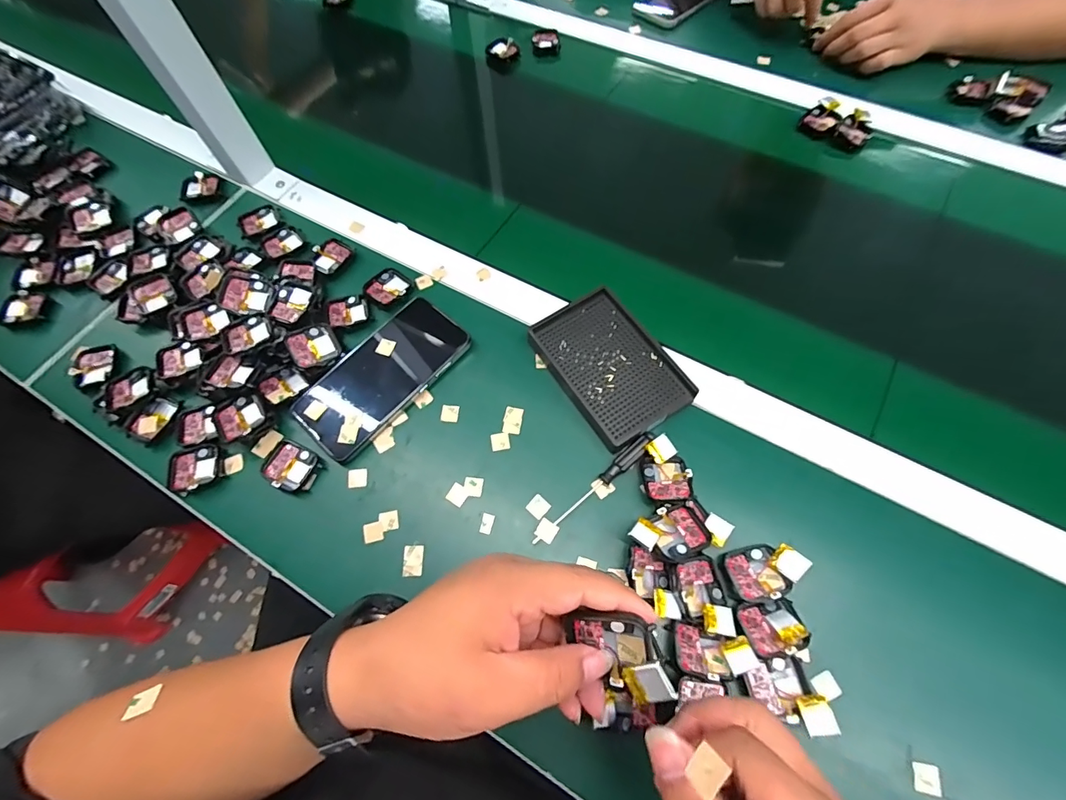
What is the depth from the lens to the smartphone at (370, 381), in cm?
41.3
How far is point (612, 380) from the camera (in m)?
0.397
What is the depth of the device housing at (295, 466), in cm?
38.5
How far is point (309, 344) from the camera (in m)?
0.413
